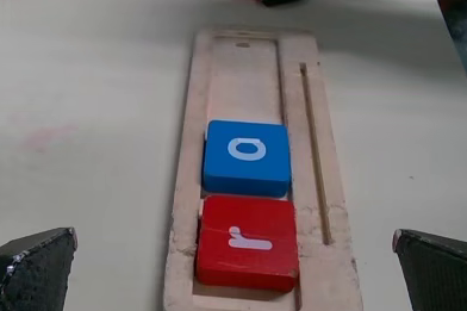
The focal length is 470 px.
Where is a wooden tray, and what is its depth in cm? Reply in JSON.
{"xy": [253, 75], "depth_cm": 22.9}
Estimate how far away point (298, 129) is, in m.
0.20
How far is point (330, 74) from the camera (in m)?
0.23
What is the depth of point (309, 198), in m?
0.18
